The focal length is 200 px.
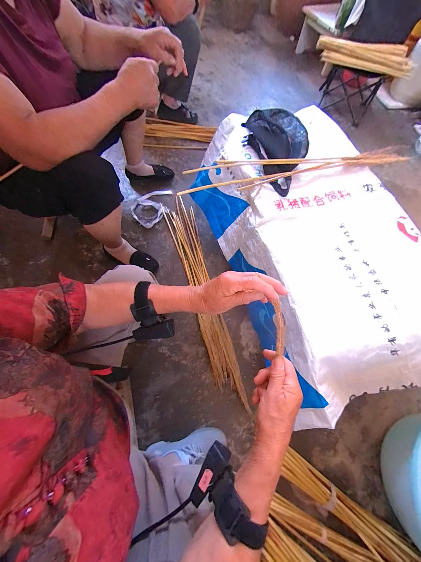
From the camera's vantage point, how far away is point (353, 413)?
2.276 feet

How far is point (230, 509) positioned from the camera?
232 mm

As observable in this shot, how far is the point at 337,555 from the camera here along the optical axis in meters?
0.516

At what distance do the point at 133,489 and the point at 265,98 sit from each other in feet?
6.739

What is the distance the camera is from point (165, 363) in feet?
2.296

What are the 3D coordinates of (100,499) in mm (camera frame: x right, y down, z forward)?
(-116, 231, 210)

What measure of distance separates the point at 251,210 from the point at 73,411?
2.057 feet

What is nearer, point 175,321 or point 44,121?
point 44,121

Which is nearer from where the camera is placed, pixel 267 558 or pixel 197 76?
pixel 267 558

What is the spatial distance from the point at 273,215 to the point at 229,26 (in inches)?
97.52

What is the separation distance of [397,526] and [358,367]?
0.493 meters

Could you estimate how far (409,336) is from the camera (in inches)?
18.59

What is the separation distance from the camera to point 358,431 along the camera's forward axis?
2.240 feet

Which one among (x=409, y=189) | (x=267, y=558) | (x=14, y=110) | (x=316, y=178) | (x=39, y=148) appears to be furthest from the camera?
(x=409, y=189)

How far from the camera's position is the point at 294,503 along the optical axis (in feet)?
1.792

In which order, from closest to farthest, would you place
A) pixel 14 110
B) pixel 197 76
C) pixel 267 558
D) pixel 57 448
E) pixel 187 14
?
pixel 57 448, pixel 14 110, pixel 267 558, pixel 187 14, pixel 197 76

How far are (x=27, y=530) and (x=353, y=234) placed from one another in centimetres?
77.7

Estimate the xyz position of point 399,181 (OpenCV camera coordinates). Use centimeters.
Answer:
(102.6, -53.9, 108.1)

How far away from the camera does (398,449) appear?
0.601 m

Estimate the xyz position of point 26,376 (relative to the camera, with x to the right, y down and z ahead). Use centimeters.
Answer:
(-17.8, 9.3, 19.3)

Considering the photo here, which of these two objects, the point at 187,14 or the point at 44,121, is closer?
the point at 44,121

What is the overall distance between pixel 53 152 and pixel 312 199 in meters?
0.686

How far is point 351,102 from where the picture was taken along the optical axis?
121.9 centimetres
